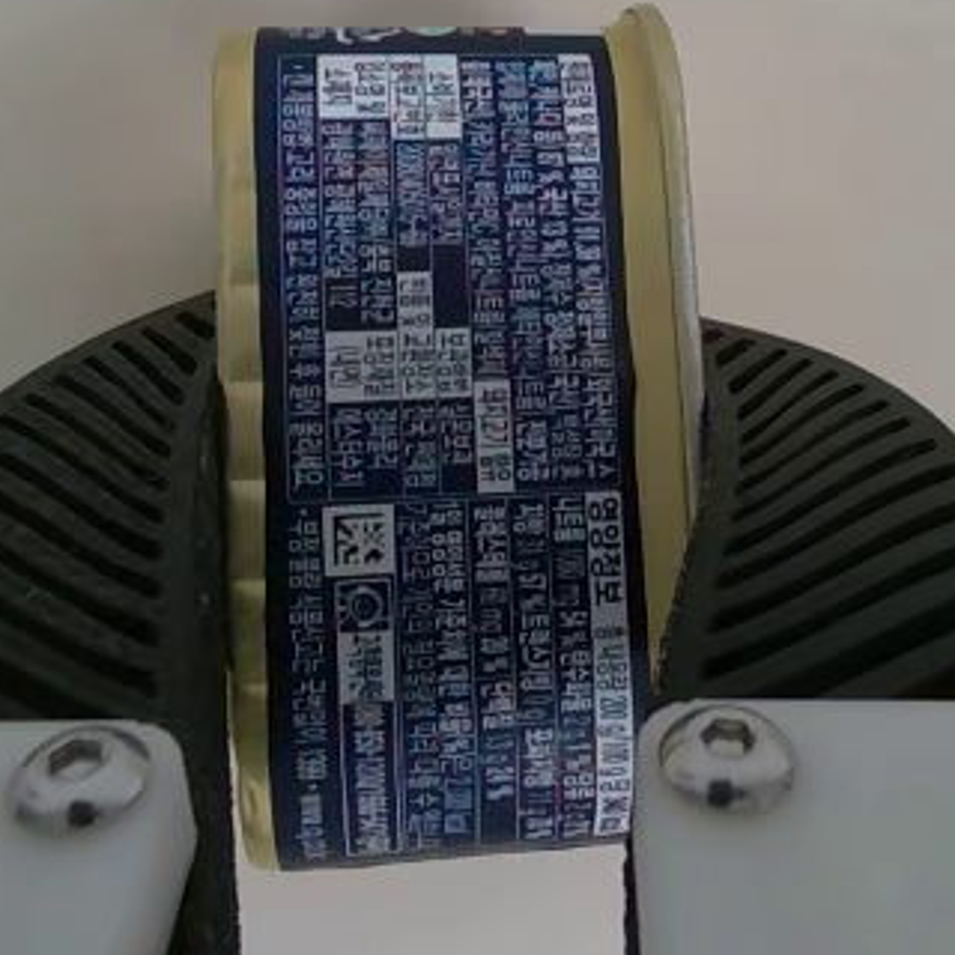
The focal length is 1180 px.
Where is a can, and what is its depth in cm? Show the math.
Location: (452, 580)
Opposite edges: (447, 34), (475, 851)
Span in pixels = √((475 - 447)² + (851 - 34)²) = 817 px
Actual span ≈ 7.8 cm
Distance = focal length × actual span / span in pixels = 1180 × 7.8 / 817 = 11.3 cm
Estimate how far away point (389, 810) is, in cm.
10.8
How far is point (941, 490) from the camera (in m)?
0.094
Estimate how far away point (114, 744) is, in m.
0.063
